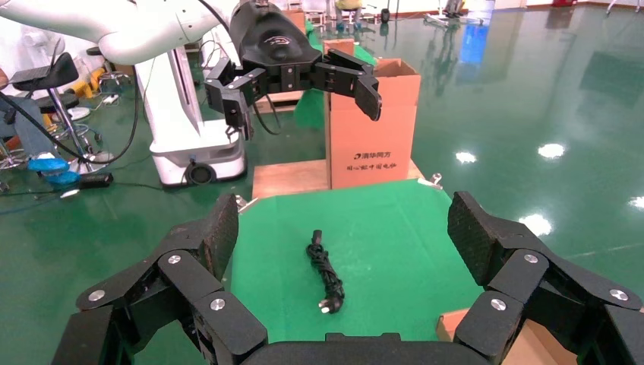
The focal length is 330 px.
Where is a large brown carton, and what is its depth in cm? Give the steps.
Position in the image: (367, 144)
Opposite edges: (327, 124), (414, 122)
Size in pixels = √((414 − 327)² + (124 − 122)²) = 87 px
Real size ≈ 39.5 cm
Distance = focal length × real size ÷ size in pixels = 330 × 39.5 ÷ 87 = 149.8 cm
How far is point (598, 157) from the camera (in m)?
2.115
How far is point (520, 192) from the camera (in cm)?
185.5
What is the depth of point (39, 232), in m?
1.910
